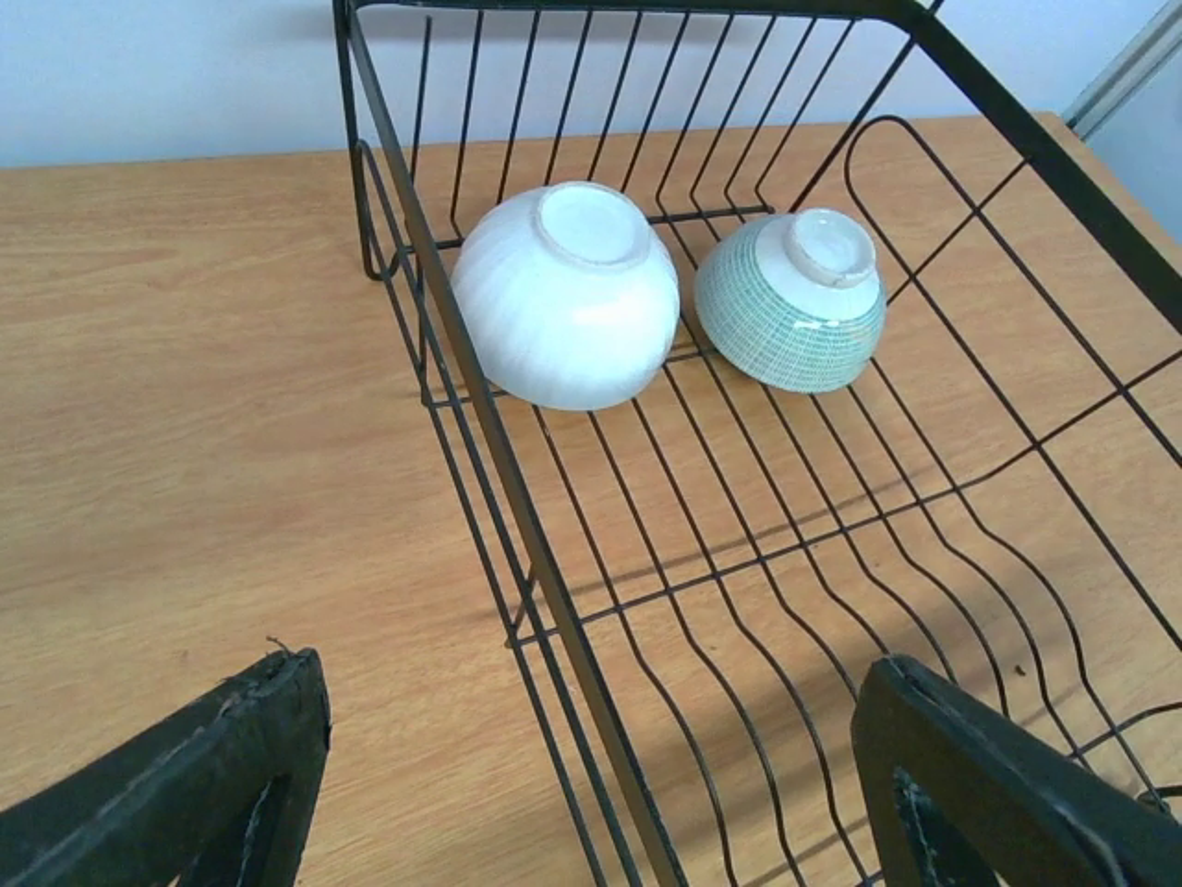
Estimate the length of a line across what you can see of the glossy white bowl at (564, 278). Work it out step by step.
Actual size ~ 10.8 cm
Opposite edges: (530, 190), (610, 405)
Apparent size = sqrt((610 - 530)**2 + (405 - 190)**2) = 229 px
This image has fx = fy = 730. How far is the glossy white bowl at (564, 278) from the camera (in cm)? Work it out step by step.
Depth = focal length * actual size / apparent size = 730 * 10.8 / 229 = 34.4 cm
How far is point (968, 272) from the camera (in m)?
0.536
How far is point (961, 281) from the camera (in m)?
0.529
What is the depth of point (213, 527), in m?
0.307
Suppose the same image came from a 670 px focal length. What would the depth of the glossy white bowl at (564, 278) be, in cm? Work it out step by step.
Depth = focal length * actual size / apparent size = 670 * 10.8 / 229 = 31.6 cm
